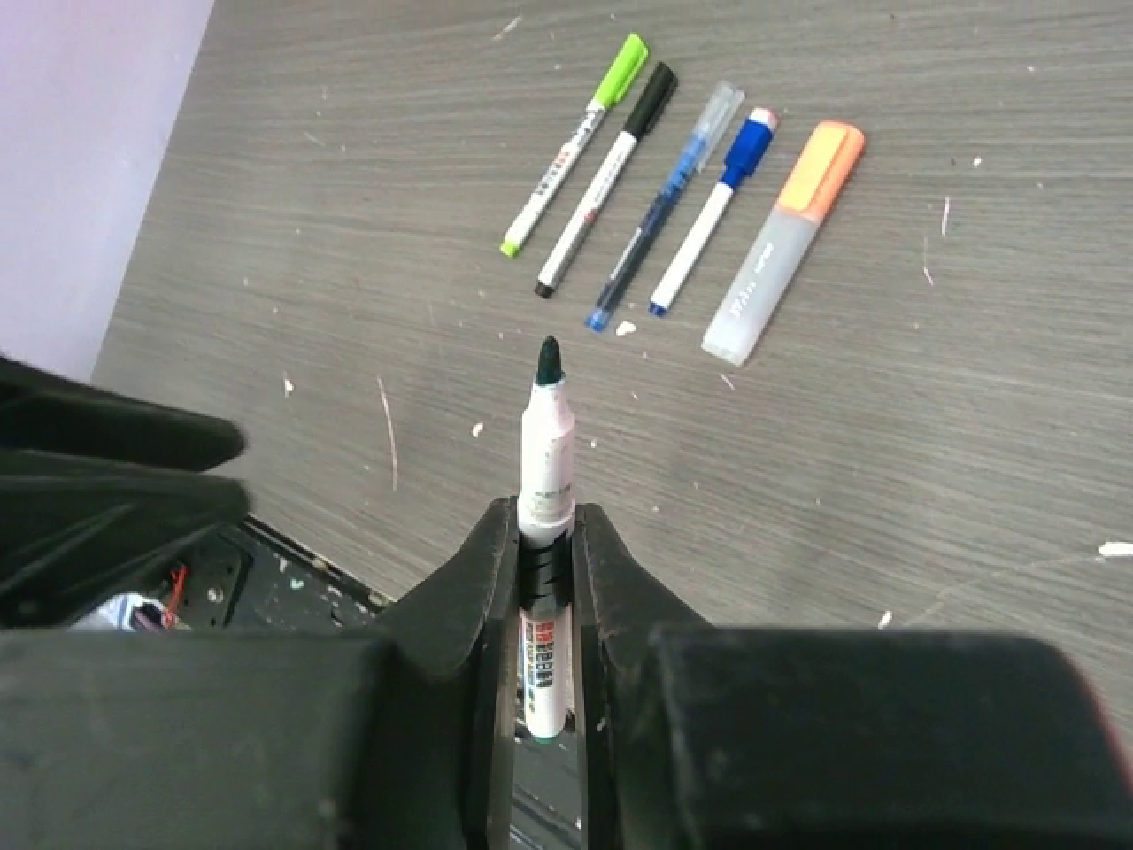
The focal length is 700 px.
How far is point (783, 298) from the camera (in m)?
0.323
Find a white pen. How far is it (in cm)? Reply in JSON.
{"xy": [544, 509], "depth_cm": 11.5}
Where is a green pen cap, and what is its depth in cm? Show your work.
Position in the image: (631, 57)
Edges: (601, 105), (642, 40)
Apparent size = √((642 − 601)² + (105 − 40)²) = 77 px
True size ≈ 4.0 cm
Distance = focal length × true size / apparent size = 700 × 4.0 / 77 = 36.4 cm
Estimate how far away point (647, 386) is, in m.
0.354
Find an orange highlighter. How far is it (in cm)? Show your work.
Position in the image: (832, 151)
Edges: (719, 357), (847, 124)
Apparent size = √((847 − 719)² + (357 − 124)²) = 266 px
True size ≈ 11.5 cm
Distance = focal length × true size / apparent size = 700 × 11.5 / 266 = 30.3 cm
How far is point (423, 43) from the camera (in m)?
0.502
